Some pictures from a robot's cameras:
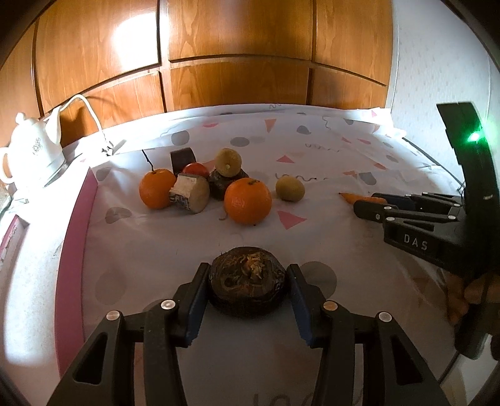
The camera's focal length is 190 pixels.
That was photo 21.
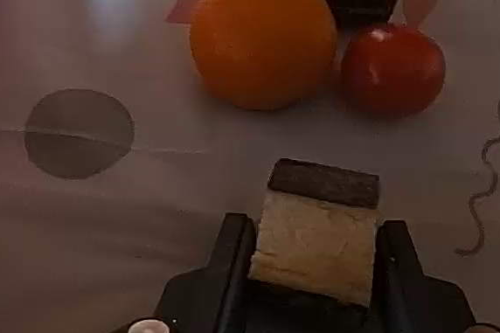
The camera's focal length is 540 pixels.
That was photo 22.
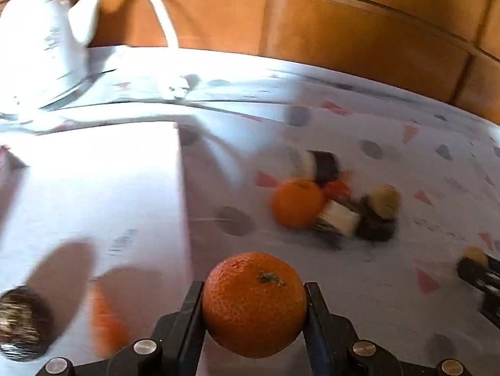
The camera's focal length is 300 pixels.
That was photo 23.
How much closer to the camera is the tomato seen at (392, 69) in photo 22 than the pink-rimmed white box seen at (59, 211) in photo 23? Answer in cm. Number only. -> 6.1
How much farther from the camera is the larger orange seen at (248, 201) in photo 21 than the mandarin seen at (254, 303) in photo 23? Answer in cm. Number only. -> 5.1
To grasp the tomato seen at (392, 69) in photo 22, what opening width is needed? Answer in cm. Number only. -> 3.1
